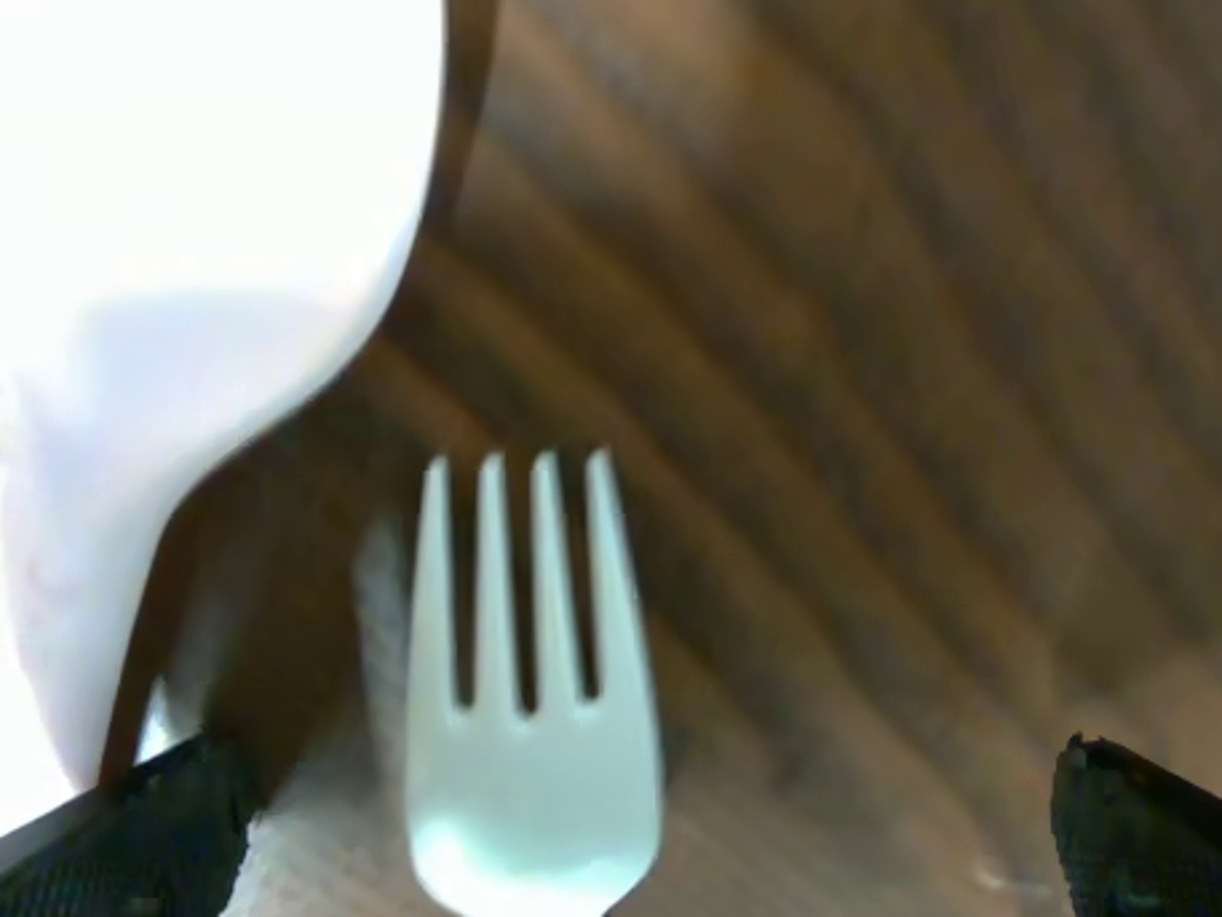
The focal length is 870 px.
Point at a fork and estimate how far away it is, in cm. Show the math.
Location: (536, 784)
Edges: (410, 707), (653, 707)
Span in pixels = 653 - 410 = 243 px
Physical span ≈ 2.5 cm
Depth = focal length * physical span / span in pixels = 870 * 2.5 / 243 = 9.0 cm
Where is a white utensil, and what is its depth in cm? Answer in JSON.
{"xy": [191, 151], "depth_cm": 7.0}
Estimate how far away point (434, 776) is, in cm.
8.8
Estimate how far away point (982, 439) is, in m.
0.09
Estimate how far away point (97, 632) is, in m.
0.09
